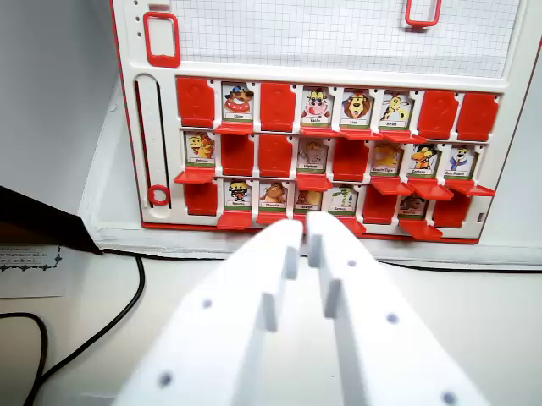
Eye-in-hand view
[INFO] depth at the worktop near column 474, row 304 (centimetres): 27.2
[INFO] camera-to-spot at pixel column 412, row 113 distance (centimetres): 23.9
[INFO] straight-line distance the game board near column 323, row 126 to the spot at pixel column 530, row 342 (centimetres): 26.9
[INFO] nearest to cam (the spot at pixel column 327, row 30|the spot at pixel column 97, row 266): spot at pixel column 327, row 30
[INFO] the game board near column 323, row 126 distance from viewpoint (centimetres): 24.5
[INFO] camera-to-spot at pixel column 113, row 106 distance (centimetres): 33.3
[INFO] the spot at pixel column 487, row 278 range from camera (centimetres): 28.3
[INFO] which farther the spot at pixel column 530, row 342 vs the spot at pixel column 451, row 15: spot at pixel column 530, row 342
